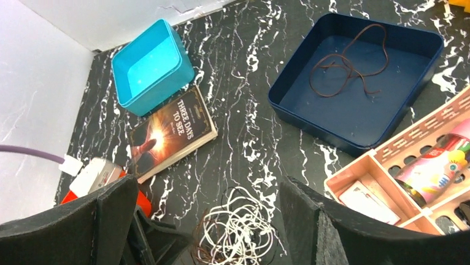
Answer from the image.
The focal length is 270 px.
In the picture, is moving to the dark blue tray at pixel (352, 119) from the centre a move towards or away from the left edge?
away from
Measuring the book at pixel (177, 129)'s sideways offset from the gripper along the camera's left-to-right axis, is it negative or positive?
negative
